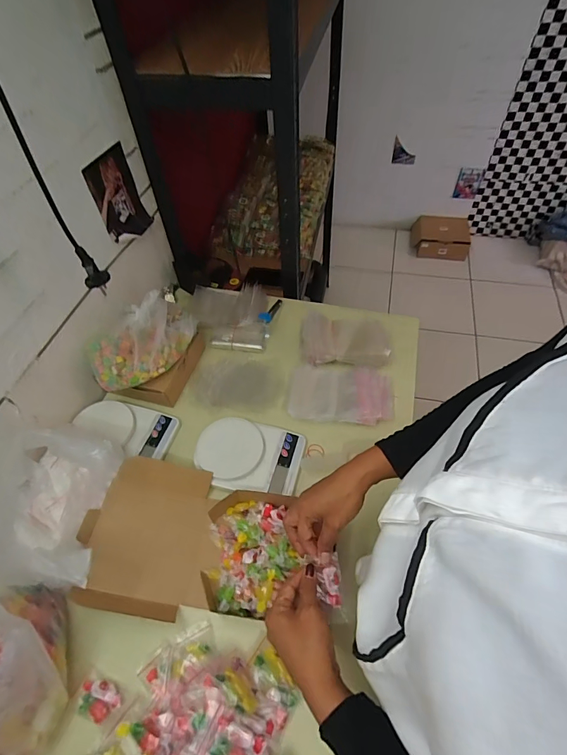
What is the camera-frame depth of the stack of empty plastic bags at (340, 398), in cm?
74.3
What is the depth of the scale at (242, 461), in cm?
67.1
